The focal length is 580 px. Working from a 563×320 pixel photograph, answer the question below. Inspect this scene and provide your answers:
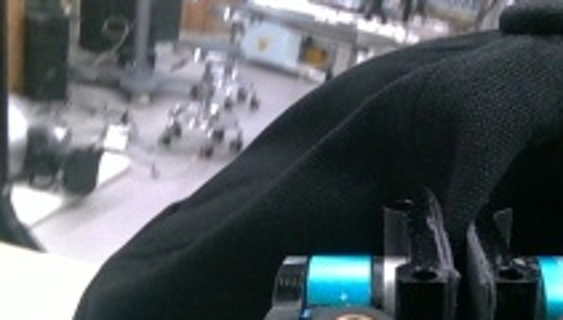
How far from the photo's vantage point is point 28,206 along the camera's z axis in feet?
7.02

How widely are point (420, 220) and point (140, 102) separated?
3571 mm

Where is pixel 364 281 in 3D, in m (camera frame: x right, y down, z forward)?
(0.012, 0.018, 0.083)

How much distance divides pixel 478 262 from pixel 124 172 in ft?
8.46

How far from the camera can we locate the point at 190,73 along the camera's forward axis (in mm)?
3905

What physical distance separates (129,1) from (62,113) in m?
0.96

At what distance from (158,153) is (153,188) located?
0.40 m

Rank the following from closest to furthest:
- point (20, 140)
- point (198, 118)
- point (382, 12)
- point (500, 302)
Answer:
point (500, 302), point (20, 140), point (382, 12), point (198, 118)

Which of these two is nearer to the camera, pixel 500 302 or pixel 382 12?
pixel 500 302

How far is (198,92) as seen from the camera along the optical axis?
3.56 meters

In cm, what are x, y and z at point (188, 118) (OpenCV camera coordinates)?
(-47.3, -21.0, 321.9)

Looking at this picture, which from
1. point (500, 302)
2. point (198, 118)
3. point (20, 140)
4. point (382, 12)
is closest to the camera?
point (500, 302)

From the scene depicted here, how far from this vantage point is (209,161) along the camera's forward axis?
2.87 metres

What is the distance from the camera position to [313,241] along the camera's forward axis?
0.347ft

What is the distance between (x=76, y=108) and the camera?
3251 millimetres

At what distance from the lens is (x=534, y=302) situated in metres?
0.08

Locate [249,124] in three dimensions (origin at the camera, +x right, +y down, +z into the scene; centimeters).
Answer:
(-16.1, -19.3, 331.7)

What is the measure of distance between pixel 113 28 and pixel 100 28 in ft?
0.28

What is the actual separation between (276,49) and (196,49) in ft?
1.77

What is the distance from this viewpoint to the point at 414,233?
0.09 m

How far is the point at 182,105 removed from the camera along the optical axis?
3.34 meters

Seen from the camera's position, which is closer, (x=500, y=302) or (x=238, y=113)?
(x=500, y=302)
